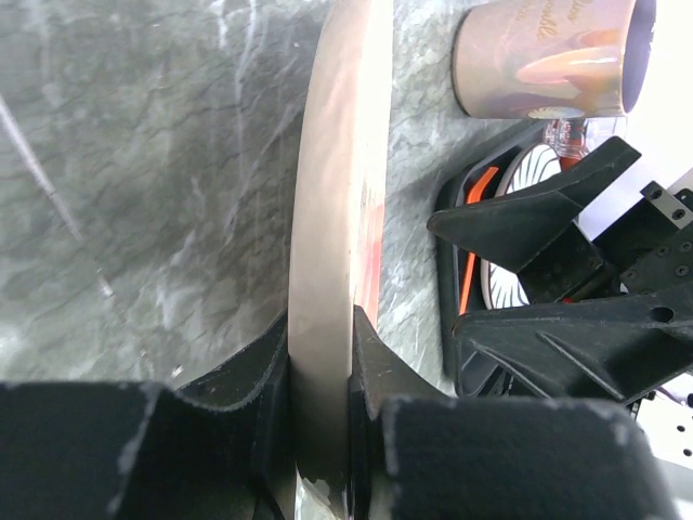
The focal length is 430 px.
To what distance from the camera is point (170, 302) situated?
19.6cm

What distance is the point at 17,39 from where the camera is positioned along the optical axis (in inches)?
5.42

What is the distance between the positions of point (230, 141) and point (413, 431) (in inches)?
7.61

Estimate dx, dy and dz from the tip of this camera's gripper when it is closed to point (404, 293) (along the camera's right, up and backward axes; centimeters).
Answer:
(5.4, -0.7, -19.3)

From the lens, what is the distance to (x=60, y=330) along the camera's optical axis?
0.16 m

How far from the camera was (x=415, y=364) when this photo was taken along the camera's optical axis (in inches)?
14.93

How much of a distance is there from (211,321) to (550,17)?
0.927 feet

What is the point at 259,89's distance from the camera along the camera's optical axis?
0.679ft

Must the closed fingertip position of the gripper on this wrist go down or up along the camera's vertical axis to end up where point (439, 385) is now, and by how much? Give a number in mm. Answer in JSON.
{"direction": "down", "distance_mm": 104}

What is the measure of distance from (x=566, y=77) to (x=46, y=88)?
28.9cm

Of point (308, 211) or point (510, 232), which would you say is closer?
point (308, 211)

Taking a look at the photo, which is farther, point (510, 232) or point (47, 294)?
point (510, 232)

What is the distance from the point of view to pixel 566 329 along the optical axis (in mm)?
179

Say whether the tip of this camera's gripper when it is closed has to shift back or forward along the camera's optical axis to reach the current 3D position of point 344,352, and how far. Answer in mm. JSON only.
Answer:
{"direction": "back", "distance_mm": 64}

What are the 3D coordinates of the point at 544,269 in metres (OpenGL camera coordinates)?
(0.125, -0.004, -0.264)

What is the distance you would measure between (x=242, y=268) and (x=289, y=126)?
0.260 feet

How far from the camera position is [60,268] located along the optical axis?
0.16m

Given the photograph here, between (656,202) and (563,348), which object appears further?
(656,202)

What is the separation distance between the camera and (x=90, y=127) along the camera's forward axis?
15.8cm

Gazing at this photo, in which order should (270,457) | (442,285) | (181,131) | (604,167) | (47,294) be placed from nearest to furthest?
(270,457), (47,294), (181,131), (604,167), (442,285)

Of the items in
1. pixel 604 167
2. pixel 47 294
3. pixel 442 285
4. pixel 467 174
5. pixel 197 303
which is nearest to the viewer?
pixel 47 294

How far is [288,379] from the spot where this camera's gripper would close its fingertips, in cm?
5.7

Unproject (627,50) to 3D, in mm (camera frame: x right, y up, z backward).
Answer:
(196, 148, -291)

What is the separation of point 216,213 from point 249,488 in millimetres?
158

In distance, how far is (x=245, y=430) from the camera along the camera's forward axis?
0.06m

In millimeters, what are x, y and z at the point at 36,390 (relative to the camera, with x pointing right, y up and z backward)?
(-25, -10, -34)

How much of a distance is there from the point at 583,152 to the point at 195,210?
0.48 m
